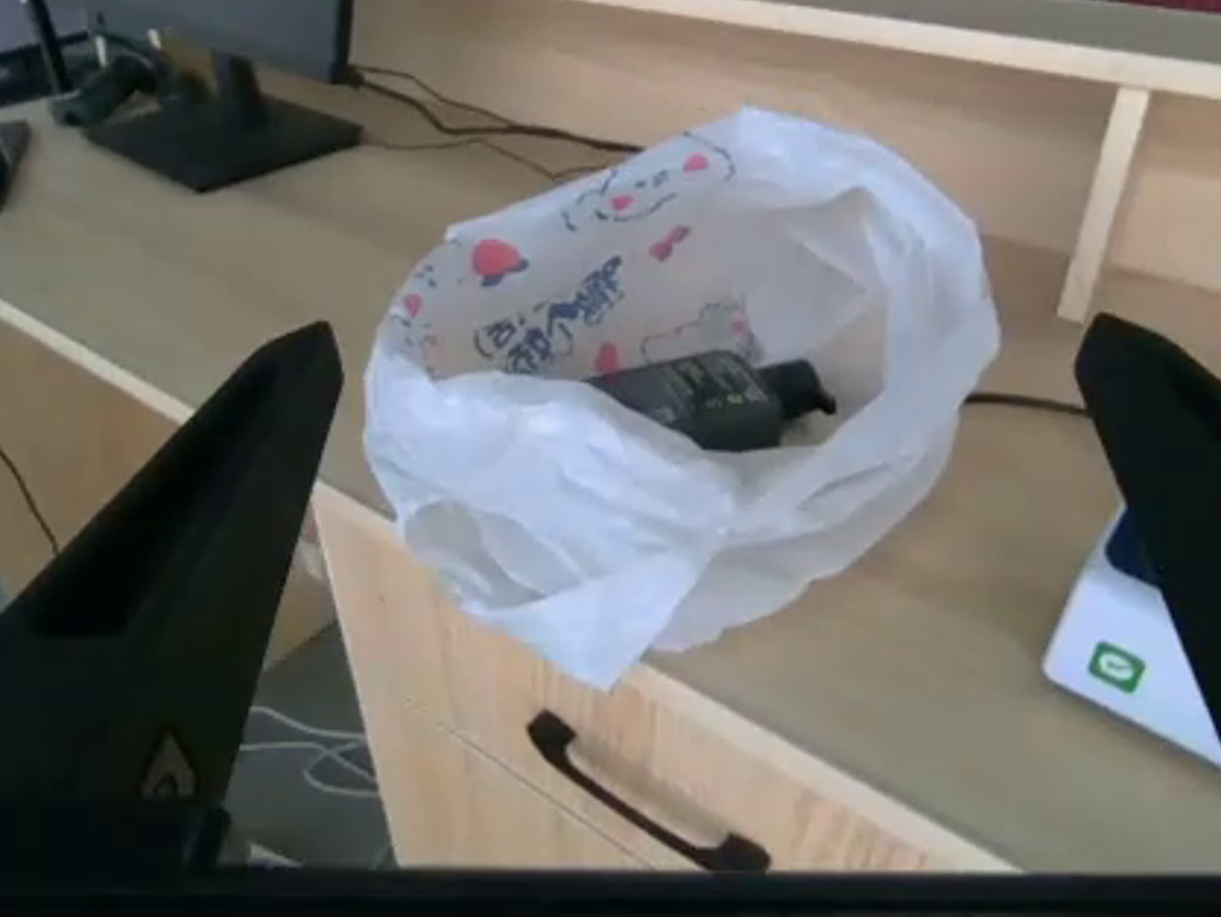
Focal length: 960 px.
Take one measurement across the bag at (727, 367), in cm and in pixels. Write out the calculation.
True size ≈ 27.8 cm
Edges: (399, 516), (979, 253)
Apparent size = √((979 - 399)² + (516 - 253)²) = 637 px
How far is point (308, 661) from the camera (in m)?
1.550
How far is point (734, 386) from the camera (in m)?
0.468
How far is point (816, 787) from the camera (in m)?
0.339
